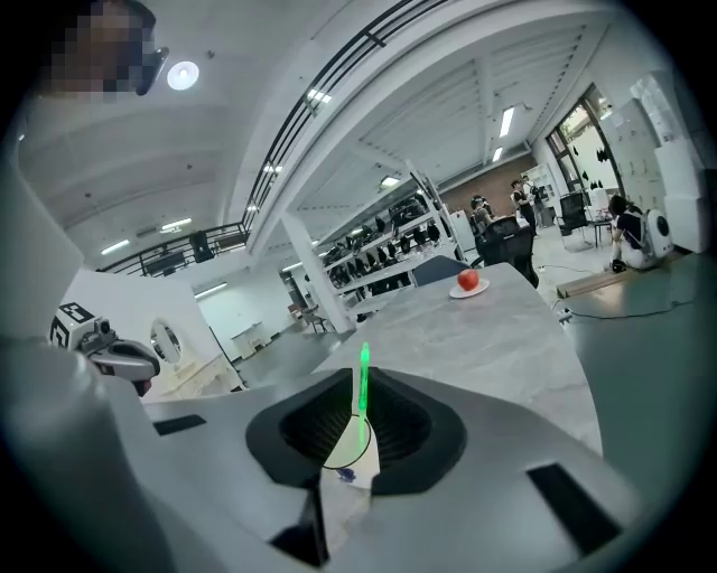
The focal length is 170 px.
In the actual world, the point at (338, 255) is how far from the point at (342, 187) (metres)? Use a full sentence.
A straight line from the point at (338, 255) to the point at (342, 187) would be 1.70 metres long.
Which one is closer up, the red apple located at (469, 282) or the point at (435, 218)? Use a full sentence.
Of the red apple located at (469, 282) and the point at (435, 218), the lower depth value goes to the red apple located at (469, 282).
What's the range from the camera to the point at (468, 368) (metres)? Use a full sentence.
The point at (468, 368) lies at roughly 0.27 metres from the camera.
